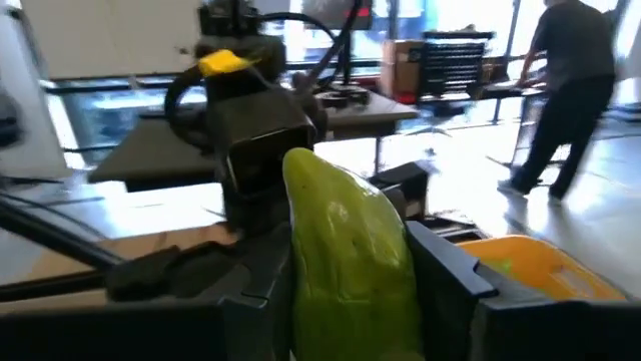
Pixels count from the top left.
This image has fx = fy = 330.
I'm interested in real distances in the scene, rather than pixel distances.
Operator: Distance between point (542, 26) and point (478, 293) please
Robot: Around 2.78 m
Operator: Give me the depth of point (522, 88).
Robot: Around 2.39 m
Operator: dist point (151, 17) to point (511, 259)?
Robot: Around 2.90 m
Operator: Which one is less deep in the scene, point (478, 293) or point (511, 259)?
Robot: Point (478, 293)
